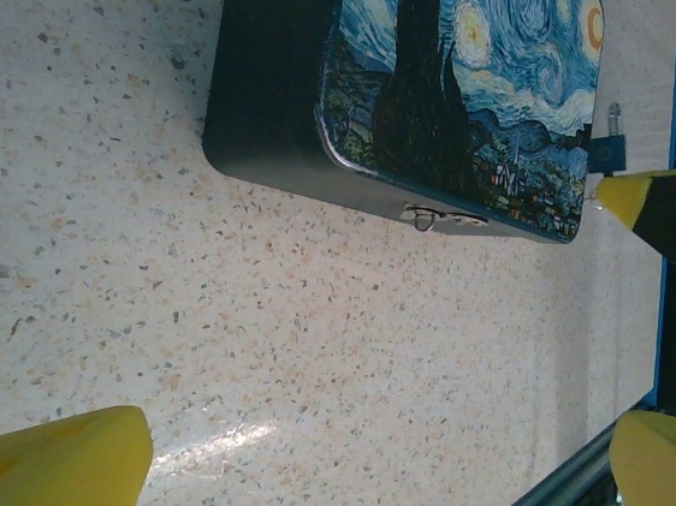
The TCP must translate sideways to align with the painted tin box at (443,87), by 0.020 meters right.
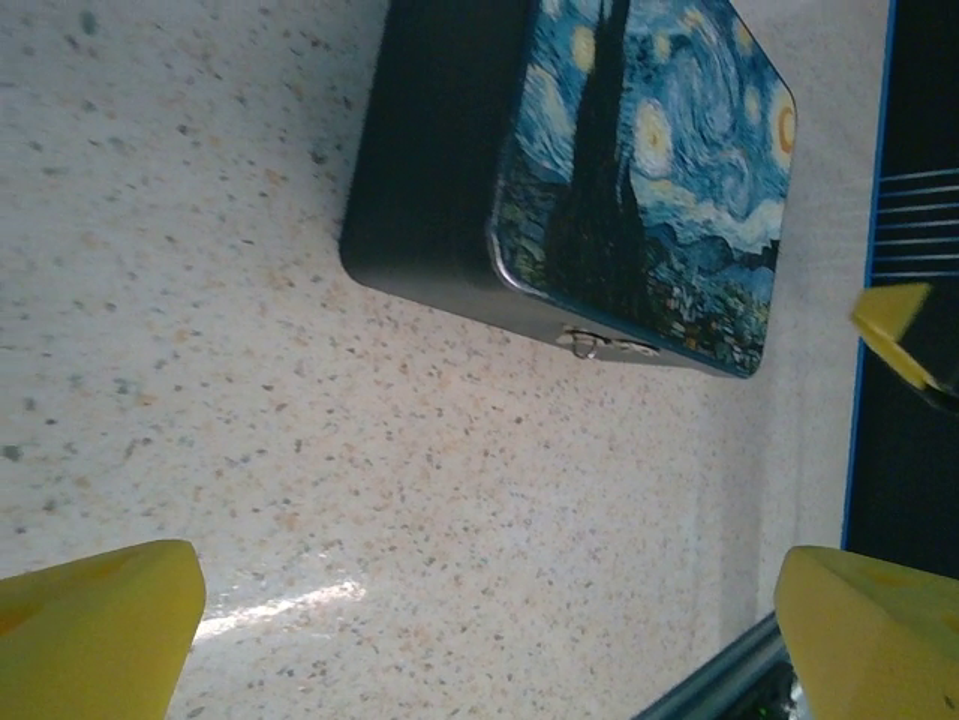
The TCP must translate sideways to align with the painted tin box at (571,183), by 0.022 meters right.
